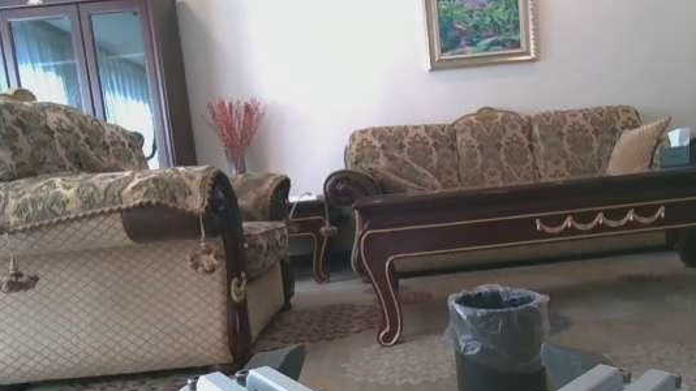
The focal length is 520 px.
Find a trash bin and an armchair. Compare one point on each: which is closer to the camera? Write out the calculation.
Trash bin: pixel (499, 326), depth ≈ 113.2 cm
Armchair: pixel (120, 267), depth ≈ 153.2 cm
Comparison: 113.2 < 153.2
Closer to the camera: trash bin
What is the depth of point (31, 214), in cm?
140.2
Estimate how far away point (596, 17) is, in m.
3.739
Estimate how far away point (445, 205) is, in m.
1.719
